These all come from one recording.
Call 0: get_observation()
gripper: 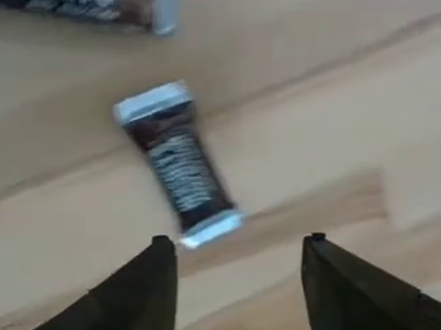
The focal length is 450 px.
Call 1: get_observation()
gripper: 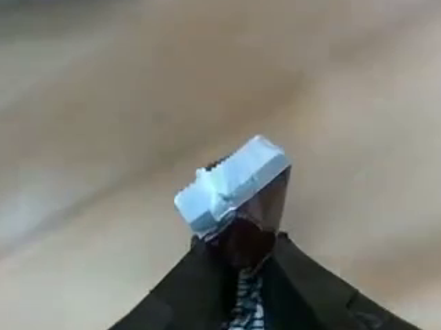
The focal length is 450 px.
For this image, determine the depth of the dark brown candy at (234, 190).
Approx. 3.8 inches
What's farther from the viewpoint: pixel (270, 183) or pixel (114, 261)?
Pixel (114, 261)
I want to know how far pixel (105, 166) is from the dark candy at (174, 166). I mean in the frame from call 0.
Approx. 1.3 inches
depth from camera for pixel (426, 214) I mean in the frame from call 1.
Approx. 5.1 inches
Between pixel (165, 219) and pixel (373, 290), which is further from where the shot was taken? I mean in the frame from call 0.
Pixel (165, 219)
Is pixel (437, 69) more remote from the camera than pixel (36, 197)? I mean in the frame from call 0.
Yes
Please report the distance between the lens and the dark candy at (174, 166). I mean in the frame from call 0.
Approx. 7.7 inches
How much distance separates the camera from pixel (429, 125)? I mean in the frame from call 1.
Approx. 4.7 inches
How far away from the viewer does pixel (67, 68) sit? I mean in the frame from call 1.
Approx. 4.1 inches
